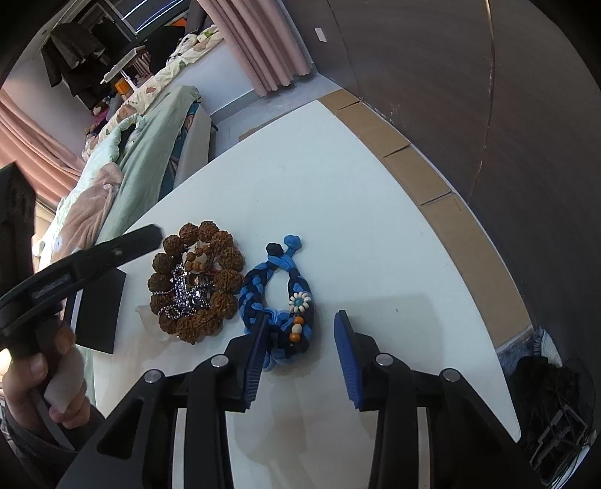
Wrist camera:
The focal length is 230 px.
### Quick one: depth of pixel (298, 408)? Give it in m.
Approx. 0.114 metres.

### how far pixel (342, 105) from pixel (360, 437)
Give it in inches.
Approx. 49.4 inches.

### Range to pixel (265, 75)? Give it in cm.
Approx. 115.3 centimetres.

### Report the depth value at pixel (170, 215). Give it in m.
Approx. 0.261 metres.

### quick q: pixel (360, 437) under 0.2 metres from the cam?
Yes.

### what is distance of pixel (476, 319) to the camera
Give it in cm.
Approx. 9.4 centimetres.

